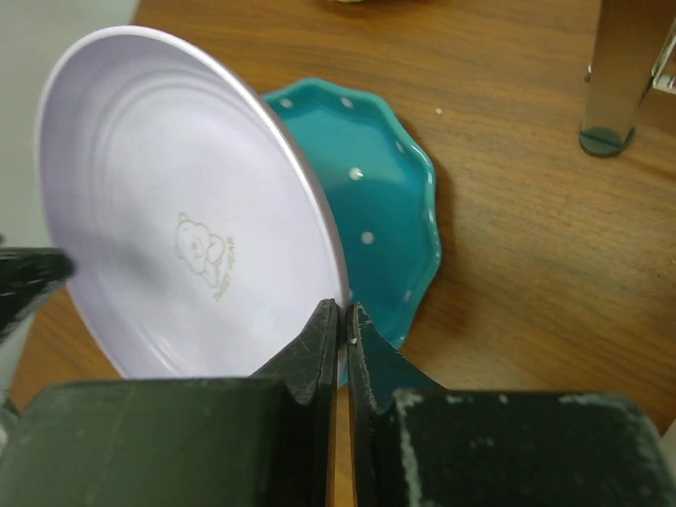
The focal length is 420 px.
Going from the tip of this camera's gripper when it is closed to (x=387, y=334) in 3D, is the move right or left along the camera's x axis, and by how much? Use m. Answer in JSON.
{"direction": "right", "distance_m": 0.024}

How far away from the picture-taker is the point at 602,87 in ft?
0.509

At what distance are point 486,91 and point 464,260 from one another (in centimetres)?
9.8

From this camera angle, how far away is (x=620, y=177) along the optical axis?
0.204m

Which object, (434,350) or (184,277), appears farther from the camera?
(434,350)

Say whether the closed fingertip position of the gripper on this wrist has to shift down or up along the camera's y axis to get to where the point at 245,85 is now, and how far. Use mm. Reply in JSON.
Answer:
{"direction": "up", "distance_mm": 75}

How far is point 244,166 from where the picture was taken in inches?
6.77

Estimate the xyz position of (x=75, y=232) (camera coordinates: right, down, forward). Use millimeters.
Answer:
(-156, -16, 236)

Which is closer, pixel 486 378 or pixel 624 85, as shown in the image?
pixel 624 85

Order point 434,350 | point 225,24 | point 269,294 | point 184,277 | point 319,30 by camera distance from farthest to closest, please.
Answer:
point 225,24 → point 319,30 → point 434,350 → point 184,277 → point 269,294

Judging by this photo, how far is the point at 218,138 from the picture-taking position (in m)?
0.174

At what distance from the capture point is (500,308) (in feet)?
0.742

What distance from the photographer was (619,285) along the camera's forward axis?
0.202 metres

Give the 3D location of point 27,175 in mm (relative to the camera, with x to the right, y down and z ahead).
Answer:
(-316, -84, 407)

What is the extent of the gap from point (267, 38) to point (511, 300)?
10.13 inches

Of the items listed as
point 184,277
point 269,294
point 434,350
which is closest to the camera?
point 269,294

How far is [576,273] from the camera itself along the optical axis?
0.691ft

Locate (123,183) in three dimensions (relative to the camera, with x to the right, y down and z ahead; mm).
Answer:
(-118, -41, 218)

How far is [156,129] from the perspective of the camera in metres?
0.190

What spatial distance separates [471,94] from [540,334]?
0.140 m

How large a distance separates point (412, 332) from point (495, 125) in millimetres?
128

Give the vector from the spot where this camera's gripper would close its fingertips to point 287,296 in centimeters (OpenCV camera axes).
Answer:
(-2.4, -0.2, 3.0)

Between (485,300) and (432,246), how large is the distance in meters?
0.043

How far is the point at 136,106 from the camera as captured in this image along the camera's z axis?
0.188 meters

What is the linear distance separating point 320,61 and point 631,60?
206 mm

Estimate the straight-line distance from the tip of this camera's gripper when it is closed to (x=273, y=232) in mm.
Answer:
48

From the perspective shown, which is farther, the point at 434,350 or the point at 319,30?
the point at 319,30
